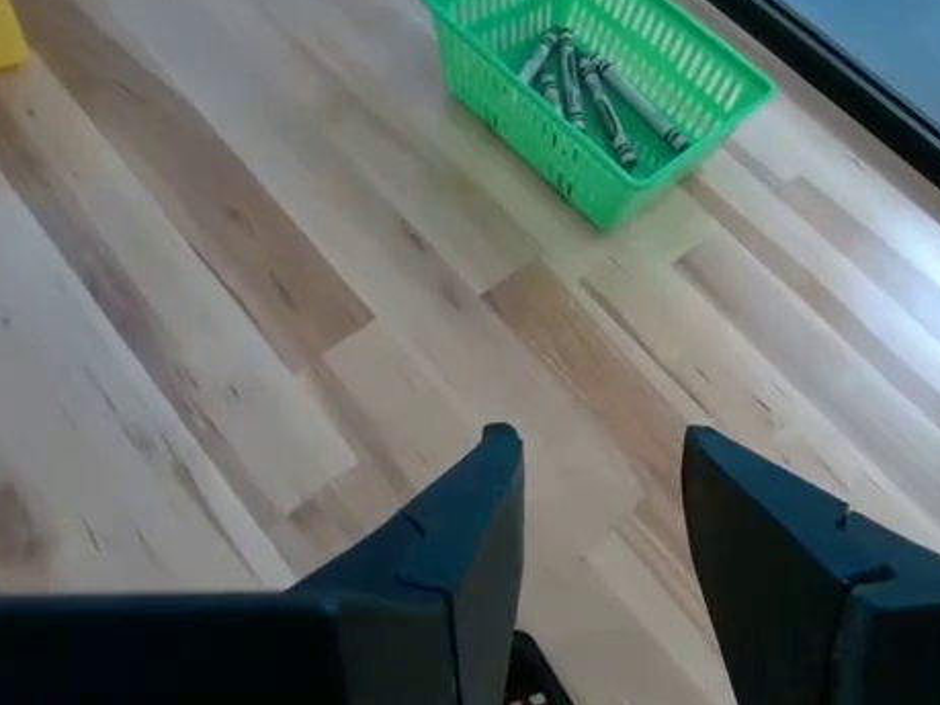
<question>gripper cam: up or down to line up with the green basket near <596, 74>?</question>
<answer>up</answer>
